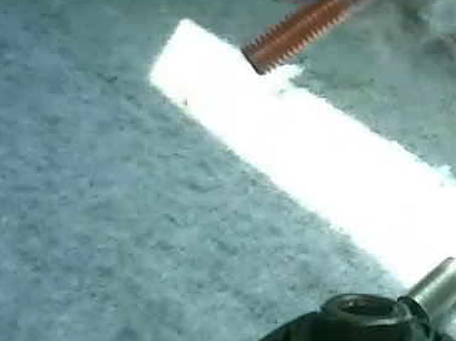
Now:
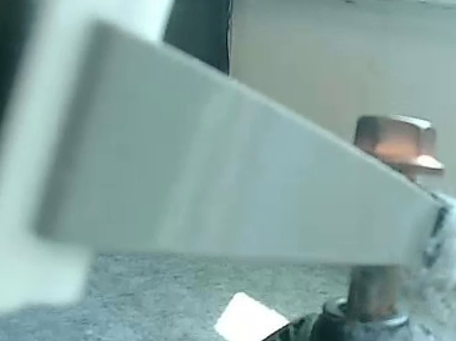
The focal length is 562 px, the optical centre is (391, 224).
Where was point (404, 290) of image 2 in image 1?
moved
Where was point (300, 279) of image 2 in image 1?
[257, 6]
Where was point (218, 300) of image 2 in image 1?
[160, 26]
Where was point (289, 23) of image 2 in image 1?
out of view
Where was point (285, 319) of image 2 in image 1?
[240, 50]
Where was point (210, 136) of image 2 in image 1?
moved
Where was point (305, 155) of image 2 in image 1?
moved
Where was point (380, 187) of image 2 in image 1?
out of view
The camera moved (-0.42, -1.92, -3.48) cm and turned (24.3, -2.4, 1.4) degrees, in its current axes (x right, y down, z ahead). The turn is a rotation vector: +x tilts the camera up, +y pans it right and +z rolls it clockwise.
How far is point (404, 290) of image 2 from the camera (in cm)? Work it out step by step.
Match in image 1: it moved, so can't triangulate
Depth ≈ 11.2 cm
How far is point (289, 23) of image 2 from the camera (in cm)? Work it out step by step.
Match in image 1: out of view, so can't triangulate
Depth ≈ 65.5 cm
